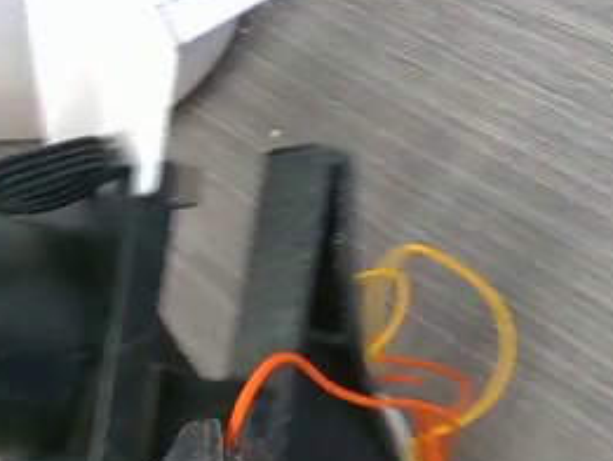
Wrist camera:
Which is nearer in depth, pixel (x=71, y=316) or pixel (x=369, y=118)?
That would be pixel (x=71, y=316).

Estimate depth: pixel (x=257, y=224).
Somewhere near 0.193 meters.

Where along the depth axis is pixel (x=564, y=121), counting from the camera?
About 0.324 meters from the camera.

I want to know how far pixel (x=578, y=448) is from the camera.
0.277 meters.

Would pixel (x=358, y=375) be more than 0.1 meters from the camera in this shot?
Yes

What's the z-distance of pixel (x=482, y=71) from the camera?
Pixel (x=482, y=71) sits about 0.344 meters away.

